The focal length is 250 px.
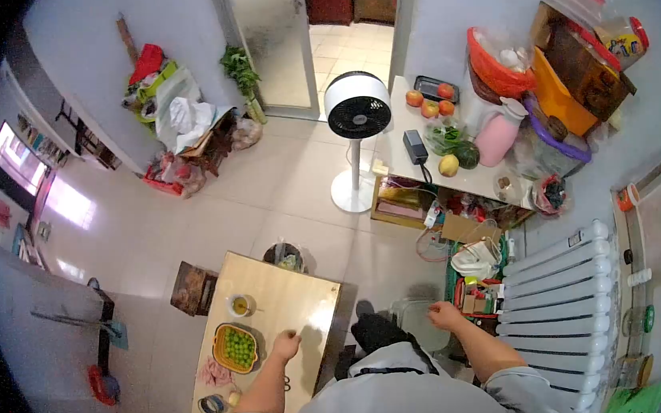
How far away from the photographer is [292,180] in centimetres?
163.5

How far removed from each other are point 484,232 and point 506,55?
875 mm

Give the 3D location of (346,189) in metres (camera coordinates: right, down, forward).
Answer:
(0.100, -0.104, 1.531)

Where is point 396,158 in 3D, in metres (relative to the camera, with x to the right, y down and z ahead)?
(0.242, -0.180, 0.879)

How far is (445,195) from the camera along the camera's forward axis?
1.153 m

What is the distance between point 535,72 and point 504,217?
2.446 ft

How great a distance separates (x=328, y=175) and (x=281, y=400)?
4.438 ft

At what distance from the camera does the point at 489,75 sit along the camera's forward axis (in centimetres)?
62.5

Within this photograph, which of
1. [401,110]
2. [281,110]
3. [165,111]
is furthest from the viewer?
[281,110]

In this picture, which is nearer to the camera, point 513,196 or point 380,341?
point 513,196

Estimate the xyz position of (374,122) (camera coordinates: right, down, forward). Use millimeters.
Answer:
(154, -303, 839)

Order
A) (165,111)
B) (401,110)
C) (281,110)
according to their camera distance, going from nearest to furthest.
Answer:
1. (401,110)
2. (165,111)
3. (281,110)

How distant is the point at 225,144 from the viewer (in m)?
1.725

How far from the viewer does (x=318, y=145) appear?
167.7cm

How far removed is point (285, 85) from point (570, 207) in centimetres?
186.2

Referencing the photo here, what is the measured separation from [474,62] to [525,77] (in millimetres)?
204

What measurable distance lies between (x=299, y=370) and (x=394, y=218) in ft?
3.205

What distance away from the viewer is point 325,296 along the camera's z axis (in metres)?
0.866

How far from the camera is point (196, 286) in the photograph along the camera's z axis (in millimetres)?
1163

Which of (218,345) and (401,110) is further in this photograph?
(401,110)

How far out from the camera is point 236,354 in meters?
0.747

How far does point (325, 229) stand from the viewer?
1.465 metres
